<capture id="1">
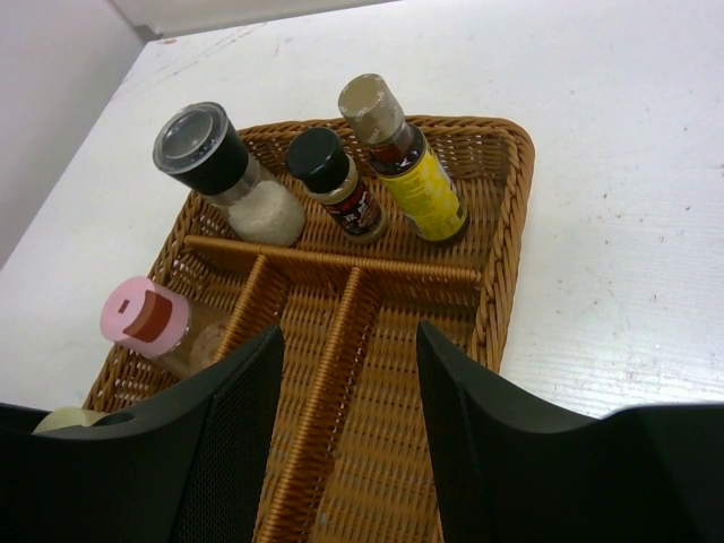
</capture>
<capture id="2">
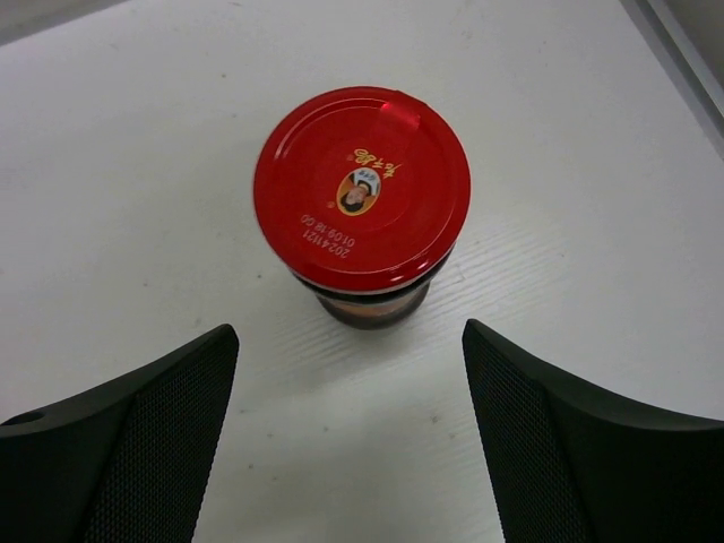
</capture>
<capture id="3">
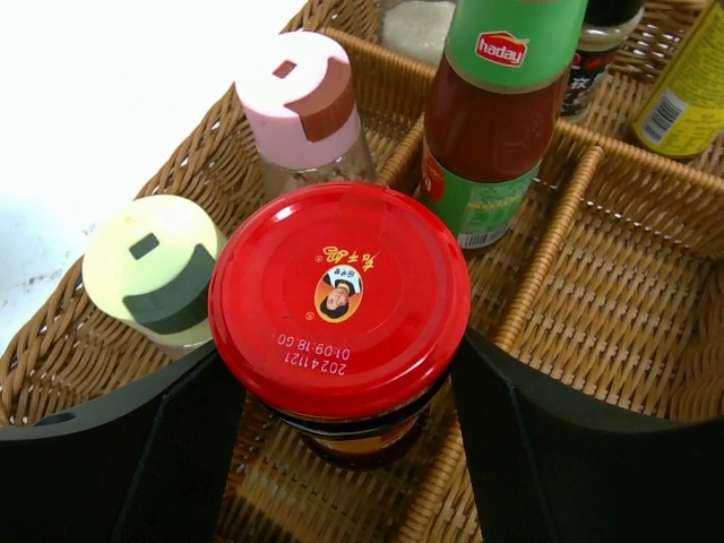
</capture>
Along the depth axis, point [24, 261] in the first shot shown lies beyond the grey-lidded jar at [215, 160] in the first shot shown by 26.5 cm.
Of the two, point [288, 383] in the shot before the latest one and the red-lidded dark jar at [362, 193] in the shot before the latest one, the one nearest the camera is the red-lidded dark jar at [362, 193] in the shot before the latest one.
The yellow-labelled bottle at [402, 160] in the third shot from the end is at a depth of 26.1 cm.
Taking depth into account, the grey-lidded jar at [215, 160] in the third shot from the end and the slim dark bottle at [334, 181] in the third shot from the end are 8.3 cm apart.
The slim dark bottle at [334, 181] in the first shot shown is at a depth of 30.2 cm.
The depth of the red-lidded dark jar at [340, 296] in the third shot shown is 10.5 cm.
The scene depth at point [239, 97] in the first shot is 55.5 cm.
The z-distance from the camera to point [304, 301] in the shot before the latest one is 26.2 cm.
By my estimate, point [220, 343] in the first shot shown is 32.5 cm from the camera.
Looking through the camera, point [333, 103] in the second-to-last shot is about 13.8 cm away.
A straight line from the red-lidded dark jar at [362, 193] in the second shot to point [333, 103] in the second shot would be 3.1 cm long.
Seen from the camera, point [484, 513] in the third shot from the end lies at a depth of 7.1 cm.
